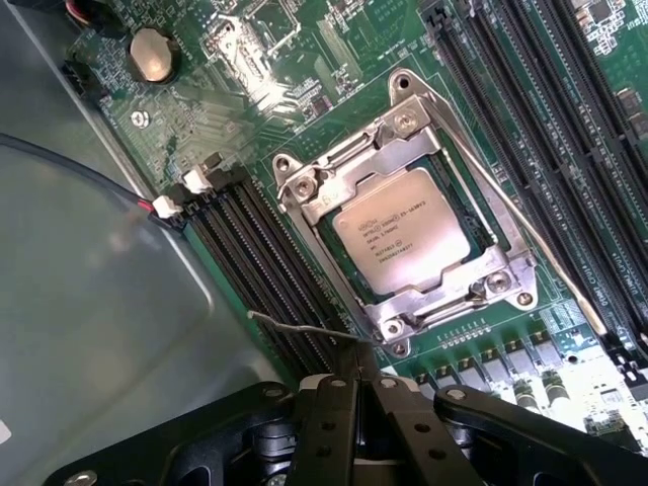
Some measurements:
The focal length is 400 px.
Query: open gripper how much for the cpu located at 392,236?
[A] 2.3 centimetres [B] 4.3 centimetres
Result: B
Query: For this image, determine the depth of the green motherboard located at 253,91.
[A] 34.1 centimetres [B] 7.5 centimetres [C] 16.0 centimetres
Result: C
